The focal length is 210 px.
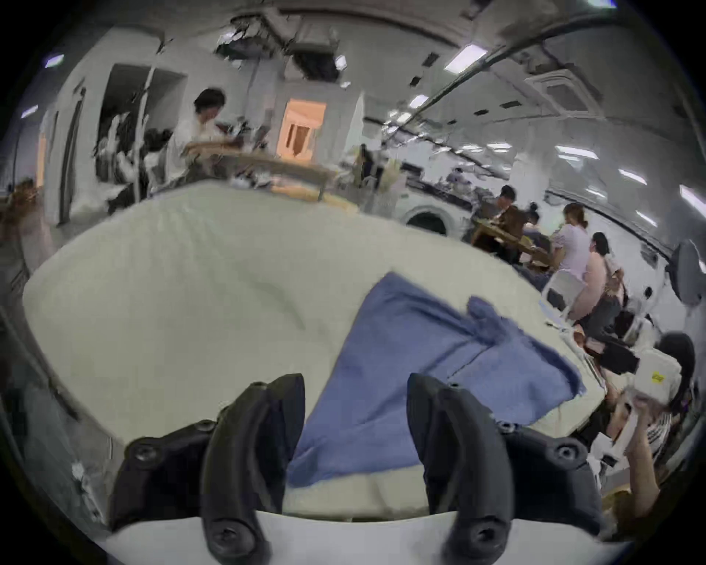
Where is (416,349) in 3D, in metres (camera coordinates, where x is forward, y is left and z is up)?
(0.265, -0.085, -0.089)

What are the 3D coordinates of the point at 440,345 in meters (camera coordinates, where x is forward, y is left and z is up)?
(0.282, -0.128, -0.092)

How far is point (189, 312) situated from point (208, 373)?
0.08 m

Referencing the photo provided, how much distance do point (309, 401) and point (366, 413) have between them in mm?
63

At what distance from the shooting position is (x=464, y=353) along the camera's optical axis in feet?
0.93

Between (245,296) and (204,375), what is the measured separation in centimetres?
11.6

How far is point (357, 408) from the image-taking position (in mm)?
197

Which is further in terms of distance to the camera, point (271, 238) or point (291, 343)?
point (271, 238)

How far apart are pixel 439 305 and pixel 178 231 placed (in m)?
0.50

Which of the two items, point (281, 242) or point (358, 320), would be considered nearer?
point (358, 320)

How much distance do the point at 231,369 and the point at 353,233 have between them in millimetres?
411

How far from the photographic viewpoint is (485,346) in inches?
12.32

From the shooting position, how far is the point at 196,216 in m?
0.34

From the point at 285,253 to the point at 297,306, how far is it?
0.12 metres

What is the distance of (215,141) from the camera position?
988 mm

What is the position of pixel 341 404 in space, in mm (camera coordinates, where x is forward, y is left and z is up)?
(197, 12, -127)

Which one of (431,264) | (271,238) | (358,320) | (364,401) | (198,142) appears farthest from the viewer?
(198,142)

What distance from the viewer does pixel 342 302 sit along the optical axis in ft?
0.97

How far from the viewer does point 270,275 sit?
0.947 feet

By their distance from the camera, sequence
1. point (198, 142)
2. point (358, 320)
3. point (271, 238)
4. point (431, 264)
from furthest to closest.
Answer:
point (198, 142)
point (431, 264)
point (271, 238)
point (358, 320)

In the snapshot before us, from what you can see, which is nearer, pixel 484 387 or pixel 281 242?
pixel 484 387

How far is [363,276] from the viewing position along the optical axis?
0.36 m

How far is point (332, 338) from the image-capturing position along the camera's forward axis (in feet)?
0.80
